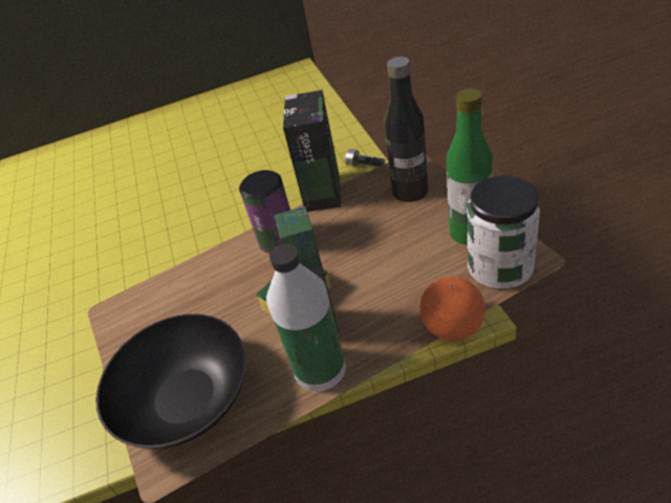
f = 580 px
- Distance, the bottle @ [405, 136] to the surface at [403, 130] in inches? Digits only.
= 0.4
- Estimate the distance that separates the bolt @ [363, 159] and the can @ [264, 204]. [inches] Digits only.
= 10.0
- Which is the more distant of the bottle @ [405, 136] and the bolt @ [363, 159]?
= bolt
